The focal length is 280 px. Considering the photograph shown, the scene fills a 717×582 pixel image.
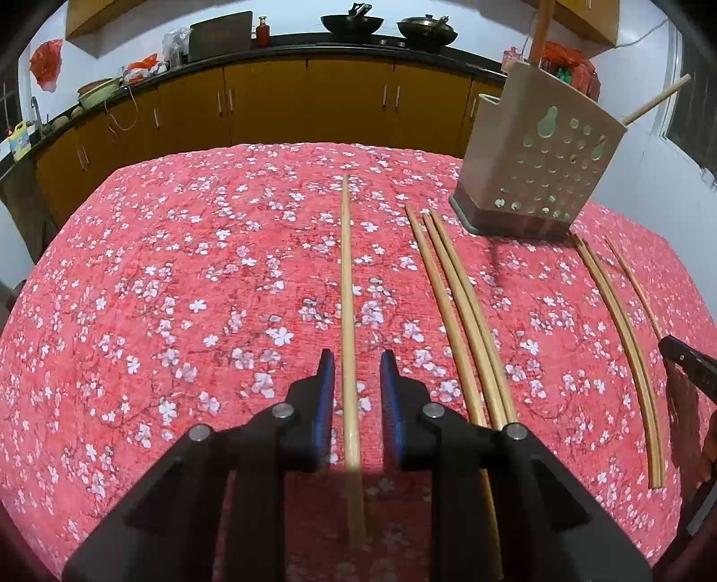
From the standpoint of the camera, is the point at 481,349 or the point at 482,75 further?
the point at 482,75

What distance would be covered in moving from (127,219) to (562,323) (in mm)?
375

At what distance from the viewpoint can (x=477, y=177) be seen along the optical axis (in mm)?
182

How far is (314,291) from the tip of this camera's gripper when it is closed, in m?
0.048

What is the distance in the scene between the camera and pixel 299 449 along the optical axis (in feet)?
0.207

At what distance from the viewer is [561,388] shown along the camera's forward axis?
0.121 meters

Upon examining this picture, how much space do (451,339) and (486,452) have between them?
0.259 ft

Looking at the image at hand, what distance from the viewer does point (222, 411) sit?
4.12 inches

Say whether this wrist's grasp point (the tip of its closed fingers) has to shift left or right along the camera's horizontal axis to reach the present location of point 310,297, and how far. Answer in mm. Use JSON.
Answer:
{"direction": "left", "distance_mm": 26}

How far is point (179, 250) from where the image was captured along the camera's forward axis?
166 mm

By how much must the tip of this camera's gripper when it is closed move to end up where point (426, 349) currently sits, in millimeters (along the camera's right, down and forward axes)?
(35, -6, 5)

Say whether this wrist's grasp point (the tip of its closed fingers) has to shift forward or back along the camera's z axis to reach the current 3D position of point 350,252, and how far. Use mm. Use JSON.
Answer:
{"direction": "forward", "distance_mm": 44}

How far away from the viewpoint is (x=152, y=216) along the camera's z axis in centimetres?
19.0

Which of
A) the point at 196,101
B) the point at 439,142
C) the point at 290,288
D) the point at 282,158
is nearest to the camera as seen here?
the point at 290,288

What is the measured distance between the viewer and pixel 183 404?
4.05 inches

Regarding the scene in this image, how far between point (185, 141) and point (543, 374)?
1.518m

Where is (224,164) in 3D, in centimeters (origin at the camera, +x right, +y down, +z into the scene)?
(-14.3, -13.9, 25.0)

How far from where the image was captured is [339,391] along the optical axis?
119 mm

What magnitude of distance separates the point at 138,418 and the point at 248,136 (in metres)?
1.316

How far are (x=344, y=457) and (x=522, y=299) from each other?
0.146 meters

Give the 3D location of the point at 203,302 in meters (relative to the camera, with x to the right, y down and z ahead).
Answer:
(-0.088, 0.006, 0.141)

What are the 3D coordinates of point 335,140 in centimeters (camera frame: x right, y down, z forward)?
(-10.2, -70.3, 113.7)

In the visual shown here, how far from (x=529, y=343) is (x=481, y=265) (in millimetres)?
65

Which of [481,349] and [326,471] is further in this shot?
[481,349]

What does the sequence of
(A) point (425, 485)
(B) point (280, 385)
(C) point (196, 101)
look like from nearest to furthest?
(A) point (425, 485) < (B) point (280, 385) < (C) point (196, 101)

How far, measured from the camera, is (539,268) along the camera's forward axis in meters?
0.185

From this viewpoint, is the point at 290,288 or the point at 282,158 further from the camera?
the point at 282,158
